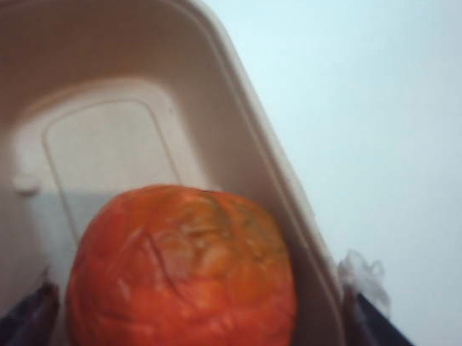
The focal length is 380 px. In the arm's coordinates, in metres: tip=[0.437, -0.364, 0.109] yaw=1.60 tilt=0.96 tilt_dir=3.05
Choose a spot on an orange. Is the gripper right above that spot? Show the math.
Orange: at (181, 266)
Spot straight below the gripper: (195, 297)
Offset right in the picture: about -0.004 m
Offset up in the picture: about 0.007 m
Picture right, in the arm's axes = (cos(yaw), sin(yaw)) = (cos(1.60), sin(1.60)) = (-0.029, 1.000)
Picture up, in the arm's axes = (-sin(yaw), cos(yaw)) = (-1.000, -0.029)
Move = offset right * picture right + offset up * picture up = -0.004 * (-0.029, 1.000) + 0.007 * (-1.000, -0.029) = (-0.007, -0.004) m
Target = tip + move = (0.437, -0.364) + (-0.007, -0.004) = (0.430, -0.368) m
Distance to move = sqrt((-0.007)^2 + (-0.004)^2) = 0.008 m
Lined up (within 0.02 m)? 0.008 < 0.02, so yes
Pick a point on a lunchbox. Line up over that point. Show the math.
Lunchbox: at (268, 152)
Spot straight below the gripper: (195, 297)
Offset right in the picture: about 0.027 m
Offset up in the picture: about 0.053 m
Picture right, in the arm's axes = (cos(yaw), sin(yaw)) = (cos(1.60), sin(1.60)) = (-0.029, 1.000)
Picture up, in the arm's axes = (-sin(yaw), cos(yaw)) = (-1.000, -0.029)
Move = offset right * picture right + offset up * picture up = 0.027 * (-0.029, 1.000) + 0.053 * (-1.000, -0.029) = (-0.054, 0.025) m
Target = tip + move = (0.437, -0.364) + (-0.054, 0.025) = (0.383, -0.339) m
Distance to move = sqrt((-0.054)^2 + 0.025^2) = 0.060 m
Lined up before the move (within 0.02 m)? 0.060 >= 0.02, so no
